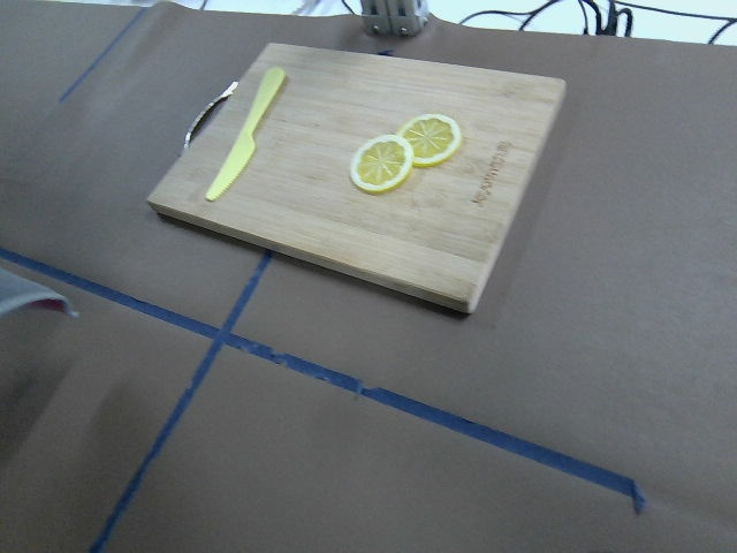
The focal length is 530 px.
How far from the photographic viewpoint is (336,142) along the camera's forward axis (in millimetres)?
498

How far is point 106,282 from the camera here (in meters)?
0.487

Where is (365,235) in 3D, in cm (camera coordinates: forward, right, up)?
(43.3, -0.4, 3.2)

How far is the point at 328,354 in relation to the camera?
39.9cm

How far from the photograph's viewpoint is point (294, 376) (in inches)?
15.60

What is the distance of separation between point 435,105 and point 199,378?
0.316 m

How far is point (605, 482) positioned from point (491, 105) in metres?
0.320

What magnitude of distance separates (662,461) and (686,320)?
0.318ft

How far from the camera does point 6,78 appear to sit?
733 millimetres

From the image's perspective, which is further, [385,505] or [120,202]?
[120,202]

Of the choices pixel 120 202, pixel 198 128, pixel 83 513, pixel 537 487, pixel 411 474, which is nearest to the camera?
pixel 537 487

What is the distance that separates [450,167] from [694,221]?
18.7 centimetres

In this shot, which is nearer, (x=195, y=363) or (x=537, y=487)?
(x=537, y=487)

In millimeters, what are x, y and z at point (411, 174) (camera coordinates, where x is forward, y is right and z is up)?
(455, 36, 86)

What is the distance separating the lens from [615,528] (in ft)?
0.984

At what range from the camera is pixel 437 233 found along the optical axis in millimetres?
418

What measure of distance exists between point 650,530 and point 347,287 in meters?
0.255

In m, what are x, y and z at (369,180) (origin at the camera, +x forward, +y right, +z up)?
(0.458, -0.001, 0.081)

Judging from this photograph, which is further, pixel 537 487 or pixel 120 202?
pixel 120 202

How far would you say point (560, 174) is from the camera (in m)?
0.437

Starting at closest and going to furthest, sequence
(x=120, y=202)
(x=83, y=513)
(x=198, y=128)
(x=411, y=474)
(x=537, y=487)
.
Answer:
(x=537, y=487), (x=411, y=474), (x=83, y=513), (x=120, y=202), (x=198, y=128)

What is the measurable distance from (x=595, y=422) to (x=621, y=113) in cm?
27.3

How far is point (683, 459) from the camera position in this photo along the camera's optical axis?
0.311 metres
